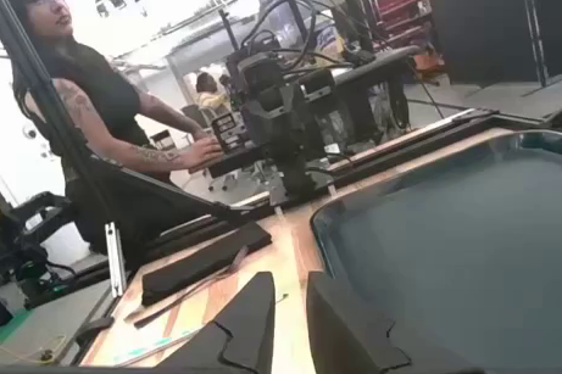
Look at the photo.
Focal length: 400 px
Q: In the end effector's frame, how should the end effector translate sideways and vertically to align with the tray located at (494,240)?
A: 239 millimeters to the right, 107 millimeters down
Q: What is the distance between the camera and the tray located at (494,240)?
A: 406 millimeters
